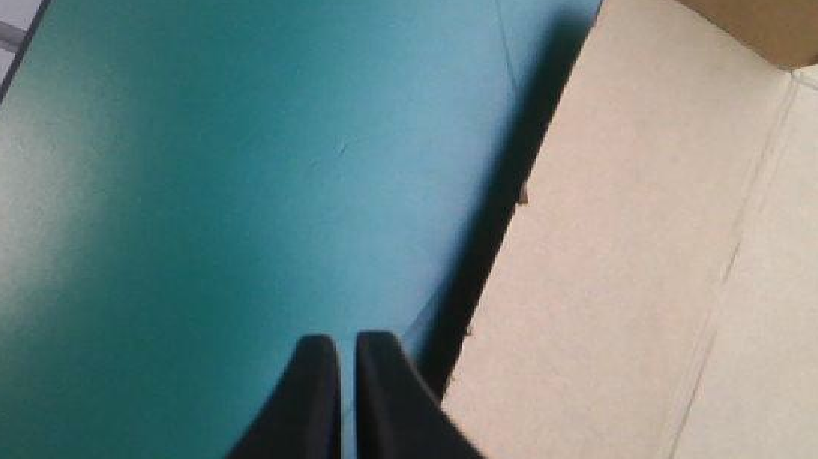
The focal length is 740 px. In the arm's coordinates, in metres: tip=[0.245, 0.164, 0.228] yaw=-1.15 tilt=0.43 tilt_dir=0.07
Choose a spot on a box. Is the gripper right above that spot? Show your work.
Box: pixel (640, 374)
Spot straight below the gripper: (278, 298)
Gap right in the image ≈ 0.140 m
Gap up in the image ≈ -0.035 m
Image right, in the arm's axes = (cos(yaw), sin(yaw)) = (cos(-1.15), sin(-1.15)) = (0.408, -0.913)
Image up, in the arm's axes = (-sin(yaw), cos(yaw)) = (0.913, 0.408)
Move = gap right · image right + gap up · image up = 0.140 · (0.408, -0.913) + (-0.035) · (0.913, 0.408) = (0.025, -0.142) m
Target = tip + move = (0.245, 0.164) + (0.025, -0.142) = (0.270, 0.022) m
Distance to move = √(0.025² + (-0.142)²) = 0.144 m
Lined up (within 0.02 m)? 0.144 ≥ 0.02, so no
